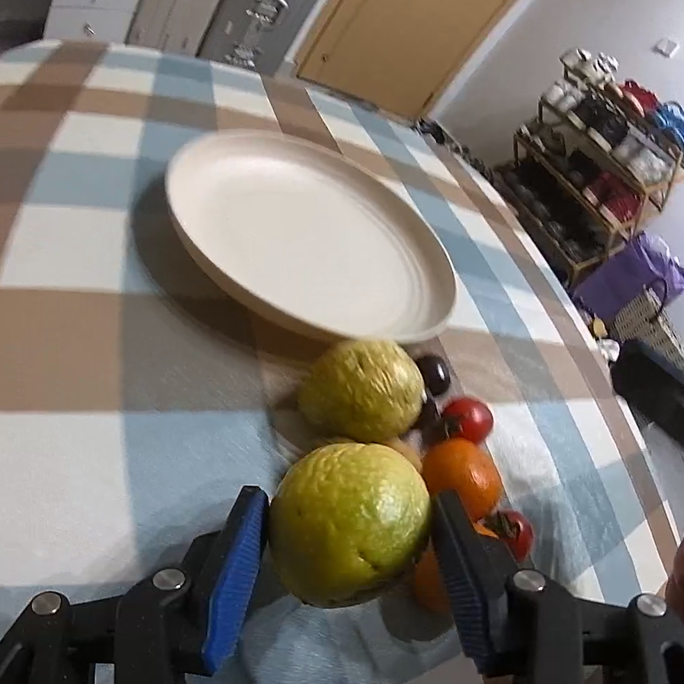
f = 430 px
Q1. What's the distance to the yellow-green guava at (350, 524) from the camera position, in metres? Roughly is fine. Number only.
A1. 0.10

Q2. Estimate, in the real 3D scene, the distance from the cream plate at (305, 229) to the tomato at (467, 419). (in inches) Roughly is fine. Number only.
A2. 7

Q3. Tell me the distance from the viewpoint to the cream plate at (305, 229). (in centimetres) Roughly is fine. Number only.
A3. 30

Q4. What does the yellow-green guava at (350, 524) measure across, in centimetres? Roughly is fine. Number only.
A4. 4

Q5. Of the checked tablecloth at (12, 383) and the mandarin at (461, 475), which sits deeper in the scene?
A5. mandarin

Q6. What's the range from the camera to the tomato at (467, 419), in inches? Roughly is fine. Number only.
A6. 9

